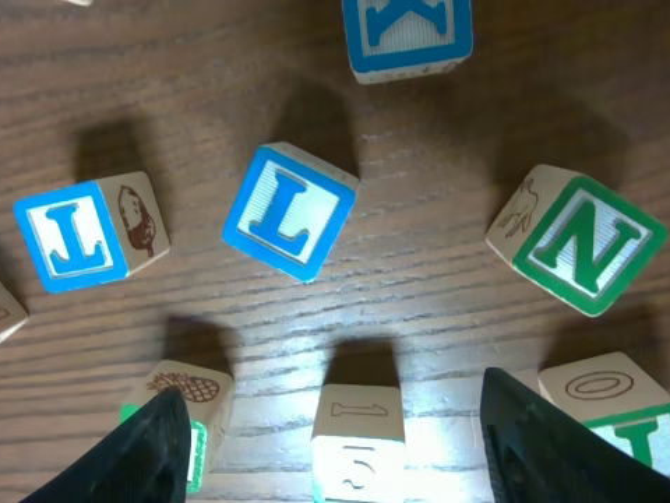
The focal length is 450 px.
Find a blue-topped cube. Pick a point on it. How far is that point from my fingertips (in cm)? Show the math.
Where the fingertips would meet: pixel (319, 415), depth ≈ 9.5 cm
Blue-topped cube: pixel (292, 204), depth ≈ 12.5 cm
Ahead = object depth − fingertip depth = 12.5 − 9.5 = 3.0 cm
Right of the fingertips ≈ -0.8 cm
Down from the fingertips ≈ -4.7 cm
Total distance = √(ahead² + right² + down²) = √(3.0² + (-0.8)² + (-4.7)²) = 5.6 cm
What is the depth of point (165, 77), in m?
0.150
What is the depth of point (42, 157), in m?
0.162
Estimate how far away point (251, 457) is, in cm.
18.5
